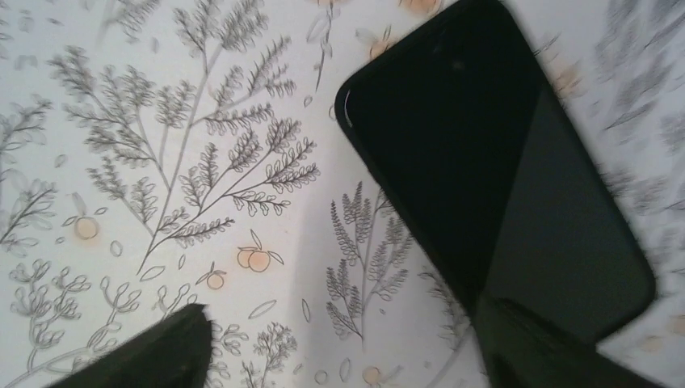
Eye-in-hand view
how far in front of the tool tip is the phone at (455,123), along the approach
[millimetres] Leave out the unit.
69
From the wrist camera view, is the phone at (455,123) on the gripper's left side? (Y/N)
N
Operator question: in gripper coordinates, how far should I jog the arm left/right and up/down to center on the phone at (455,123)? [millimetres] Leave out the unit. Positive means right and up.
[41, 39]
